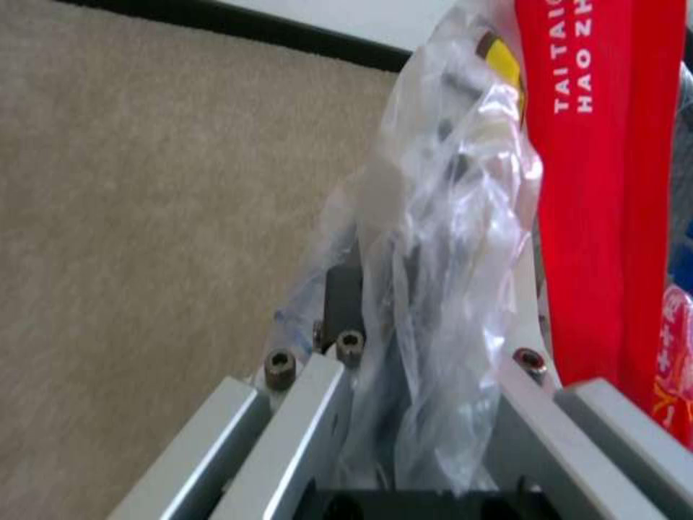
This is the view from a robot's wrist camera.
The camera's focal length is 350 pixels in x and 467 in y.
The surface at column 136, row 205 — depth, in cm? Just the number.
47.1
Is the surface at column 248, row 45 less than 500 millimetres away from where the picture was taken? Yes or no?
No.
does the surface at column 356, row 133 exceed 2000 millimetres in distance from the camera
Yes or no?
No.
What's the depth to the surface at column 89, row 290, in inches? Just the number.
16.1
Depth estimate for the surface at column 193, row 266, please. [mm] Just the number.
468
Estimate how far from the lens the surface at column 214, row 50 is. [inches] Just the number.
25.1
